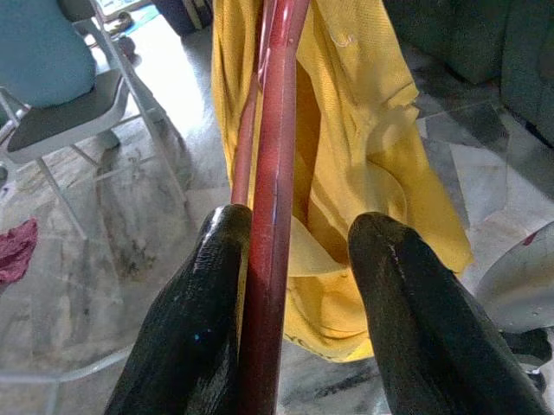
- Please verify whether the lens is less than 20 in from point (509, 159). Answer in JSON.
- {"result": false}
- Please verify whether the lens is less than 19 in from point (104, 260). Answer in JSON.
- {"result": false}
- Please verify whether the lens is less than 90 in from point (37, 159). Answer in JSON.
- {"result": true}
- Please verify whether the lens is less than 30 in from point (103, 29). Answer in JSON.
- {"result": false}
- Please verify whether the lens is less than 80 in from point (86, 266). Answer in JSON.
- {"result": true}
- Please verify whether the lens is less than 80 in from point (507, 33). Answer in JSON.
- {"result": true}
